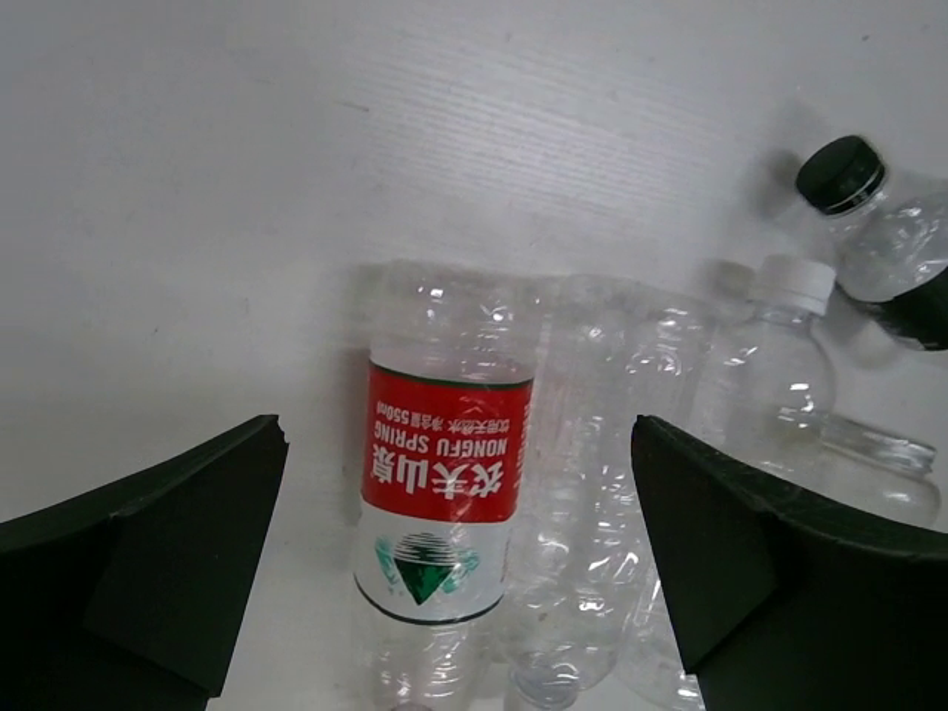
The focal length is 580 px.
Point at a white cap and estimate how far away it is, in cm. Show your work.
Pixel: (788, 280)
Endpoints: (787, 306), (798, 258)
Size in pixels = √((798 - 787)² + (306 - 258)²) = 49 px
Real size ≈ 2.1 cm
Depth = focal length × real size / size in pixels = 580 × 2.1 / 49 = 24.9 cm
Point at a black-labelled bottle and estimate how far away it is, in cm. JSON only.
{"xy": [886, 214], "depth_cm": 25.0}
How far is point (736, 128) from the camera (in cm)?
26.3
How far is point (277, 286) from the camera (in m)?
0.23
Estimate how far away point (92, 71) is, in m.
0.19
